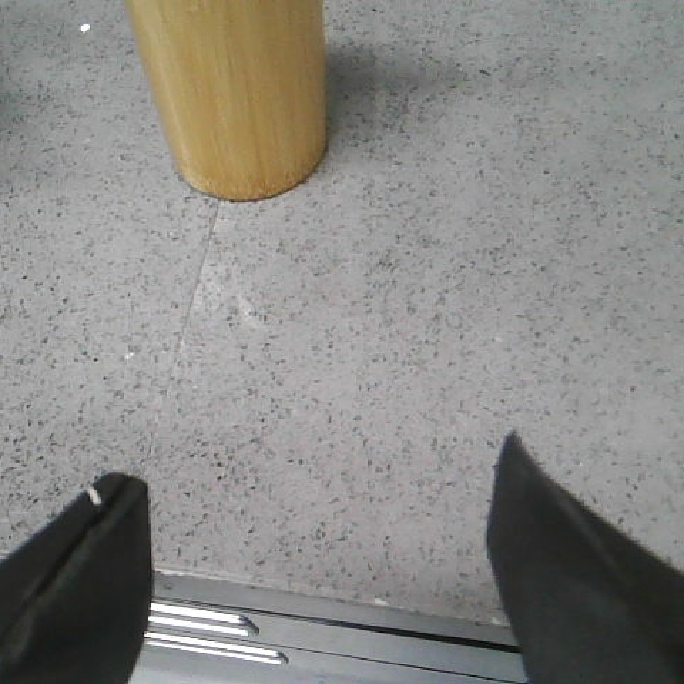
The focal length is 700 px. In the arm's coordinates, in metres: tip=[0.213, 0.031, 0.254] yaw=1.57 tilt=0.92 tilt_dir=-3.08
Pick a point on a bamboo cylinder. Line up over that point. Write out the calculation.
Bamboo cylinder: pixel (235, 67)
Where the gripper would land: (358, 647)
Offset right in the image: about -0.033 m
Offset up in the image: about 0.196 m
Image right, in the arm's axes = (cos(yaw), sin(yaw)) = (cos(1.57), sin(1.57)) = (0.001, 1.000)
Image up, in the arm's axes = (-sin(yaw), cos(yaw)) = (-1.000, 0.001)
Move = offset right * image right + offset up * image up = -0.033 * (0.001, 1.000) + 0.196 * (-1.000, 0.001) = (-0.196, -0.033) m
New position = tip + move = (0.213, 0.031) + (-0.196, -0.033) = (0.017, -0.002) m
Distance to move = sqrt((-0.196)^2 + (-0.033)^2) = 0.199 m
Lined up before the move (within 0.02 m)? 0.199 >= 0.02, so no
